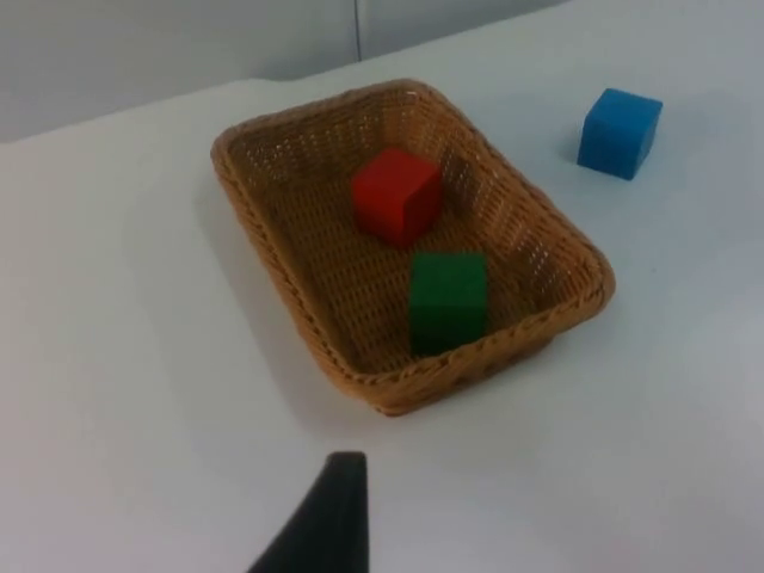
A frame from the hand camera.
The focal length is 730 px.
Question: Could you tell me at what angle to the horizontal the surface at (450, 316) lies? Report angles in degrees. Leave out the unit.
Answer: 85

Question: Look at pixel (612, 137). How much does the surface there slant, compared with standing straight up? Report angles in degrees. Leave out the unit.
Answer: 0

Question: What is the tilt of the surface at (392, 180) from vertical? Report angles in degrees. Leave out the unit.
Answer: 87

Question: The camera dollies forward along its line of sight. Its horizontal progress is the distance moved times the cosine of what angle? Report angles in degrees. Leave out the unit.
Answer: 47

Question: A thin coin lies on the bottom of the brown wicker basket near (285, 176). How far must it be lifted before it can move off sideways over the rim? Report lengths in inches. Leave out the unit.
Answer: 2.2

